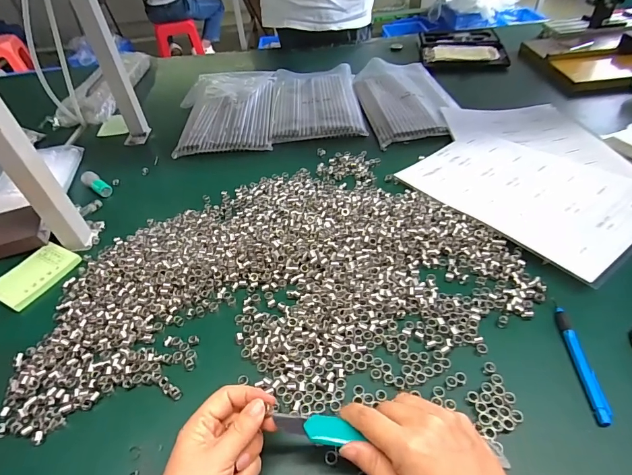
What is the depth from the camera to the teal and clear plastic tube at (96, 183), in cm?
63.5
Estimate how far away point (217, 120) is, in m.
0.791
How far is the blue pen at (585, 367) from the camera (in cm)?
35.6
